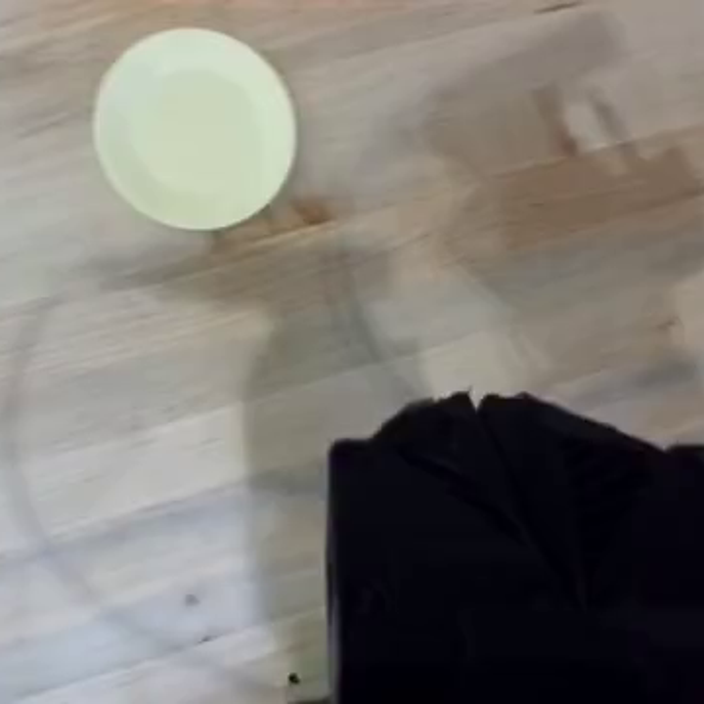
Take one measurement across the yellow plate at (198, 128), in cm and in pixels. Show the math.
True size ≈ 11.8 cm
Edges: (92, 112), (295, 146)
Size in the image = √((295 − 92)² + (146 − 112)²) = 206 px
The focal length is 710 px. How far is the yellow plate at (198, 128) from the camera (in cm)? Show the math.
Distance from the camera = focal length × true size / size in the image = 710 × 11.8 / 206 = 40.7 cm
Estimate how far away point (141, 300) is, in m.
0.42
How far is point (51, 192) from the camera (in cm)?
41.2
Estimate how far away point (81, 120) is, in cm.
41.2
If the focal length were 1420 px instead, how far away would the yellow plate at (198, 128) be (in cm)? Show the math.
Distance from the camera = focal length × true size / size in the image = 1420 × 11.8 / 206 = 81.3 cm
